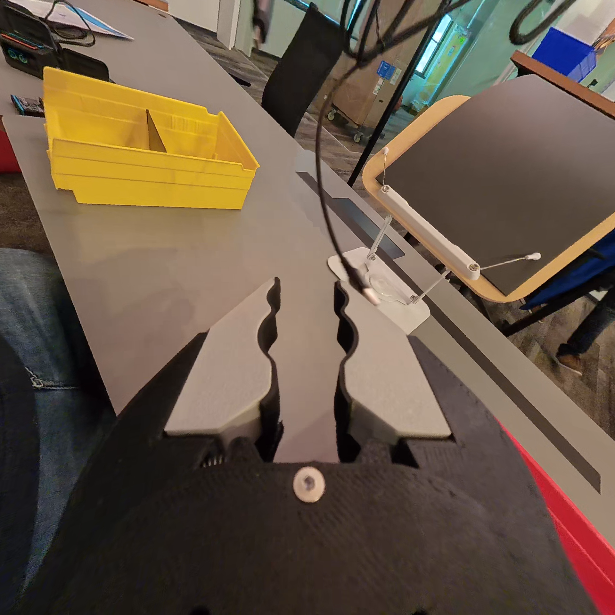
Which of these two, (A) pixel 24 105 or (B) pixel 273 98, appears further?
(B) pixel 273 98

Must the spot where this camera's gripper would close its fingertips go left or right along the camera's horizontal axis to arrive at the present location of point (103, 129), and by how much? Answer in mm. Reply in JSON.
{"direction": "left", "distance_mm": 380}

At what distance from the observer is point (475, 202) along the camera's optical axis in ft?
1.343

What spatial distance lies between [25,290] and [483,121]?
724 millimetres

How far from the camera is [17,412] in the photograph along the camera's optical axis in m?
0.244

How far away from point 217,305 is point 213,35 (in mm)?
5957

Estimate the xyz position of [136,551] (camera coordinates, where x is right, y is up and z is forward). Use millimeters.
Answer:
(-27, -39, 41)

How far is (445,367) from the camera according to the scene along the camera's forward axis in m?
0.081

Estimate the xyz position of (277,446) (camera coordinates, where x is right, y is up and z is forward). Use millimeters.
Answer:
(-35, -161, 299)

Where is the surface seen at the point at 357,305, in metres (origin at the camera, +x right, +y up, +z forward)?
(0.021, 0.001, 0.111)

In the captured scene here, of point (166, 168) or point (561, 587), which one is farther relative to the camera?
point (166, 168)

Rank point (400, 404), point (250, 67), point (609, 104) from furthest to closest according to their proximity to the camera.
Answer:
1. point (250, 67)
2. point (609, 104)
3. point (400, 404)

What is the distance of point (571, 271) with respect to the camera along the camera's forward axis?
1472 mm

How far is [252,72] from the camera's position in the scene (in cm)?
375.5

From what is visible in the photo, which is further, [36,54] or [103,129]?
[36,54]

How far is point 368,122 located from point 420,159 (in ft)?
12.579

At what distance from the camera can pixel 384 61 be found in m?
2.970

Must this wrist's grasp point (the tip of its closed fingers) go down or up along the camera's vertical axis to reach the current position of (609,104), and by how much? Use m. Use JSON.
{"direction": "up", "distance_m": 0.810}

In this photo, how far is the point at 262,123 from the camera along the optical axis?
90.4 cm

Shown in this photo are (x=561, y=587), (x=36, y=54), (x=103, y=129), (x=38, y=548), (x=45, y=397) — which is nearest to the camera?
(x=561, y=587)

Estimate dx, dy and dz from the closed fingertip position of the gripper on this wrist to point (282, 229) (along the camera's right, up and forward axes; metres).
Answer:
(-0.055, 0.157, 0.412)

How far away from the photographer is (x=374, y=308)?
109mm

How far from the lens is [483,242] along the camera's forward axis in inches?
15.56

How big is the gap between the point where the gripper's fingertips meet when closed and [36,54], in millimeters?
865

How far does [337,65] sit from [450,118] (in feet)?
13.916

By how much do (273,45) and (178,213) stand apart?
19.307 feet

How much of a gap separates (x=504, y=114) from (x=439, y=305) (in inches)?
14.63
